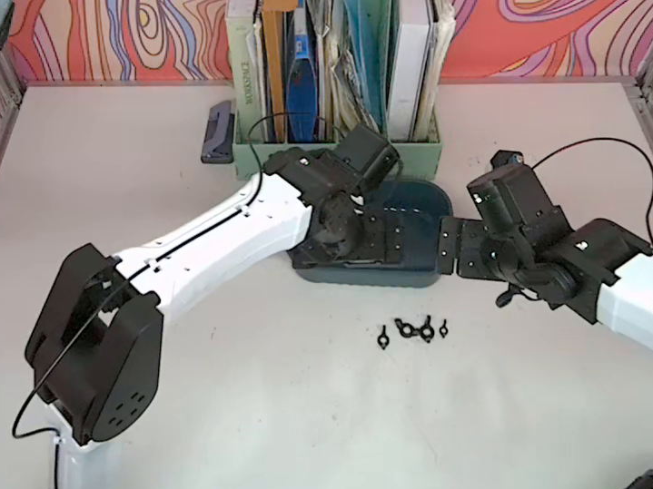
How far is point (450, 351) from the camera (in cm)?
91.6
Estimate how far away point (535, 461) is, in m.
0.823
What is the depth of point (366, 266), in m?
0.774
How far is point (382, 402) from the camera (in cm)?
87.0
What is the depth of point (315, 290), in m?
0.967
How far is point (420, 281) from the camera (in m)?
0.971
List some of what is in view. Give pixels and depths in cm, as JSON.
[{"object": "white binder", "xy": [411, 20], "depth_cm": 93.8}, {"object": "blue folder", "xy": [302, 83], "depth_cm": 97.8}]
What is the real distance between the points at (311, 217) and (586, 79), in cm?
87.2
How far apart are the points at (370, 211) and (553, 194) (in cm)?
22.6
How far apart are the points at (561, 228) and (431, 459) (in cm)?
37.5
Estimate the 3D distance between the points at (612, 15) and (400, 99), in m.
0.437
